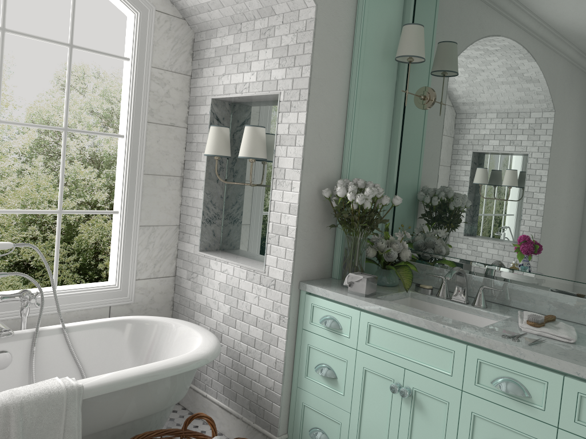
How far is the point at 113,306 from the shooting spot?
3.49 meters

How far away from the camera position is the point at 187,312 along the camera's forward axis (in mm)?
3699

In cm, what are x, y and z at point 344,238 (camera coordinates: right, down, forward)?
(32, 25, 318)

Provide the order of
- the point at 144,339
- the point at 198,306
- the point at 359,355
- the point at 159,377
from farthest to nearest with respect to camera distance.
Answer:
the point at 198,306, the point at 144,339, the point at 359,355, the point at 159,377

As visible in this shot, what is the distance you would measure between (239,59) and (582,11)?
2.00m

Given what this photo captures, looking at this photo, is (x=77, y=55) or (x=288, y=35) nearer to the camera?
(x=288, y=35)

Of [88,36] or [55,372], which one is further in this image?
[88,36]

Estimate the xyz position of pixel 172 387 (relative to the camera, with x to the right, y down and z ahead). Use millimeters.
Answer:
(-634, 997, 2670)

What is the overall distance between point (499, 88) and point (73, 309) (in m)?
2.97

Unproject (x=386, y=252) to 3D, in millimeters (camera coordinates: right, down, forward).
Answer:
(557, 323, 3016)

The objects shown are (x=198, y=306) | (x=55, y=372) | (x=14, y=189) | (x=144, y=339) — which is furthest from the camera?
(x=14, y=189)

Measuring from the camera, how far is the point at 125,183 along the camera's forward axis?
3.45 meters

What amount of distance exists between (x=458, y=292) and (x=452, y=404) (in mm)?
713

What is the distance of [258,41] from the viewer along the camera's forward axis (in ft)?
10.6

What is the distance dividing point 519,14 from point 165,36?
2.29 m

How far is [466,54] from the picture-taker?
3.08 meters

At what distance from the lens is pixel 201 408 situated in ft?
11.7

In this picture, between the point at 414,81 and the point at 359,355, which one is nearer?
the point at 359,355

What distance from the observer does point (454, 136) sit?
10.3 ft

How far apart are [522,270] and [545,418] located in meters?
0.95

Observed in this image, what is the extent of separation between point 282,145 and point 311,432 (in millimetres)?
1675

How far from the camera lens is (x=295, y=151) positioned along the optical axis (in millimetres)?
2969

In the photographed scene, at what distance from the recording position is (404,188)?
336cm
